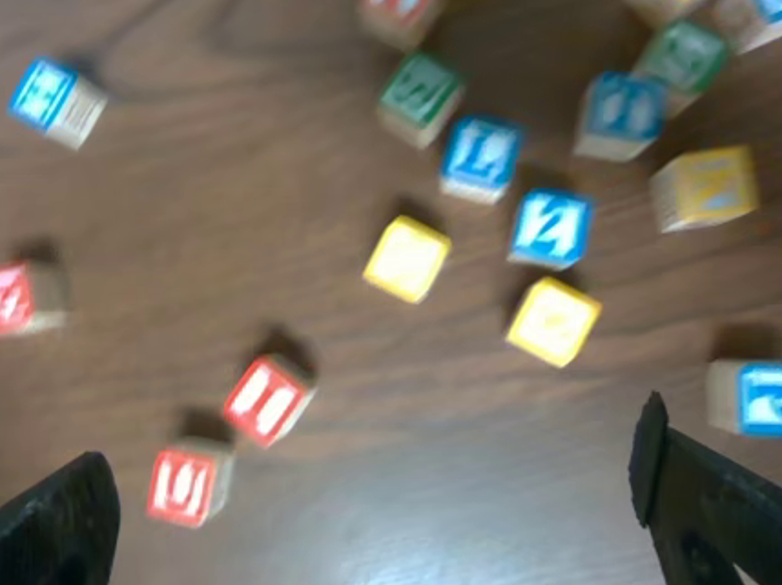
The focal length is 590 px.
(1) From the gripper's fingertips, which is farther away: the green block seen at 425,82 or the yellow-topped block seen at 403,265?
A) the yellow-topped block
B) the green block
Solution: B)
(2) Based on the image, should the gripper go right or left to steer clear of the cube seen at 761,392?
A) left
B) right
Solution: A)
(3) Which vertical direction in the frame gets the cube seen at 761,392 over to the yellow-topped block seen at 403,265?
A) up
B) down
Solution: A)
